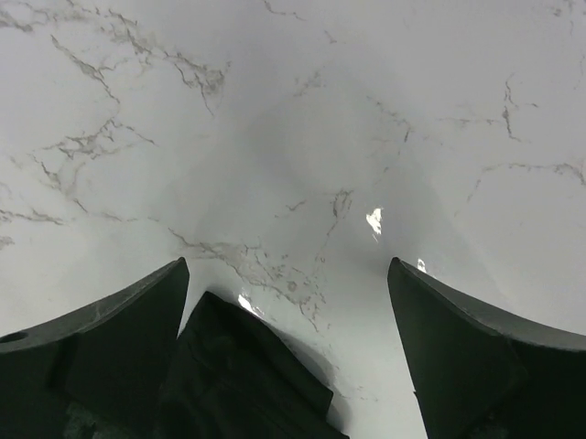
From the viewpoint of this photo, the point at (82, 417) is 7.5 centimeters away.
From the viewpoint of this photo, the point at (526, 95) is 13.6 centimeters away.
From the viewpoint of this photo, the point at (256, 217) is 15.5 centimeters away.
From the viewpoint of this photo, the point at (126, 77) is 14.9 centimeters away.
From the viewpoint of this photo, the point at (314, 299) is 16.0 centimeters away.
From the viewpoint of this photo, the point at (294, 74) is 14.3 centimeters away.
